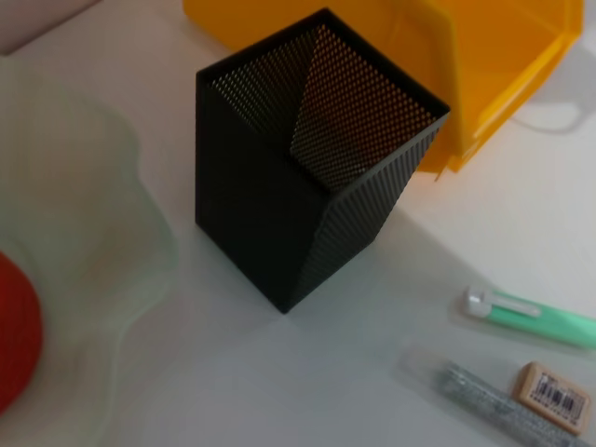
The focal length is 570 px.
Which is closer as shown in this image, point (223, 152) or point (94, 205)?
point (223, 152)

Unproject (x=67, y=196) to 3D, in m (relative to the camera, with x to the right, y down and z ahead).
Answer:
(-0.113, -0.015, 0.289)

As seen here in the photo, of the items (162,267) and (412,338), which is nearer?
(162,267)

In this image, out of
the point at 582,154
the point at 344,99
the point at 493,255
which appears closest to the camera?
the point at 344,99

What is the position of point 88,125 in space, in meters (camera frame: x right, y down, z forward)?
(-0.099, -0.049, 0.279)

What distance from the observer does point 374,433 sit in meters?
0.262

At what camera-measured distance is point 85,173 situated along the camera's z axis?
28.3 centimetres

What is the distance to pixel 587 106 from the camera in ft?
1.310

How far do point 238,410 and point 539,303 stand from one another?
172mm

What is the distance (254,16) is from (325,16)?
9.8cm

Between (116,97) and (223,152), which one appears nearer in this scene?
(223,152)

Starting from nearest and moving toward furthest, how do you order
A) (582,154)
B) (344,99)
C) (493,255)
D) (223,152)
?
(223,152) → (344,99) → (493,255) → (582,154)

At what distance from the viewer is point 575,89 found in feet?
1.332

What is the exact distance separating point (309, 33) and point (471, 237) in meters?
0.153

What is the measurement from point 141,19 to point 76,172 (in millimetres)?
145

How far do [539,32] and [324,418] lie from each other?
0.258 meters

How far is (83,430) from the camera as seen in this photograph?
9.58 inches

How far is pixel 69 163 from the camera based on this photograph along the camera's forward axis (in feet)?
0.935

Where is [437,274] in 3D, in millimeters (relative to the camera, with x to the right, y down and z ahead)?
(79, 26, 311)

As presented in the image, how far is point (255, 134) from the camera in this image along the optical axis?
20.2cm

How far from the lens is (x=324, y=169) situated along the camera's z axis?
0.311 m

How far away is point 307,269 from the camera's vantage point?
0.247m
